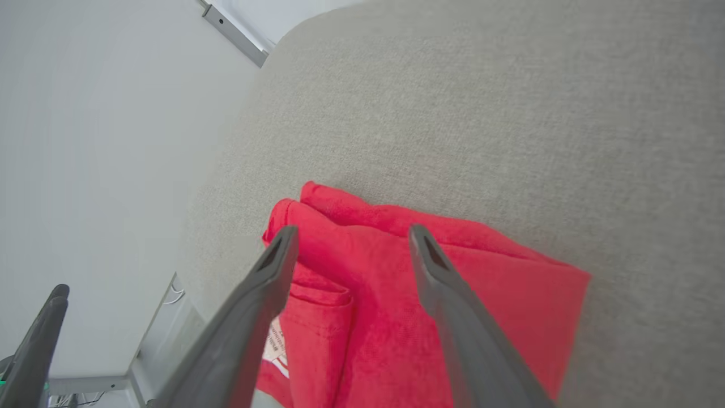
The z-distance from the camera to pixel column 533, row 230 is 16 centimeters.
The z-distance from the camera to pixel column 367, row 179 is 24 centimeters.
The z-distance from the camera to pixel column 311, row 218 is 20 centimeters.
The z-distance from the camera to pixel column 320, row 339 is 15 centimeters.
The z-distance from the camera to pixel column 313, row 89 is 35 centimeters.
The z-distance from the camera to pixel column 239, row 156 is 40 centimeters.
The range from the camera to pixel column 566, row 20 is 20 centimeters.
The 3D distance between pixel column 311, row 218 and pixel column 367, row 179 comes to 7 centimeters.
